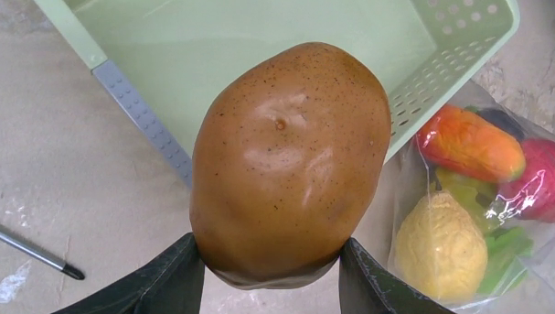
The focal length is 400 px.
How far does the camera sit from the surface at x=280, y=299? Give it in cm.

The camera is 32 cm from the surface at x=280, y=299.

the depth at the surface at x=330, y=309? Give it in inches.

The camera is 13 in from the surface at x=330, y=309.

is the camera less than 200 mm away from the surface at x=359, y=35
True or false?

false

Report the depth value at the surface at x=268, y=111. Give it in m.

Approximately 0.11 m.

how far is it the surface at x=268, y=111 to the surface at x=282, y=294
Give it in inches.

approx 9 in

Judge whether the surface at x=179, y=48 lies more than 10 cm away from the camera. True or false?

true

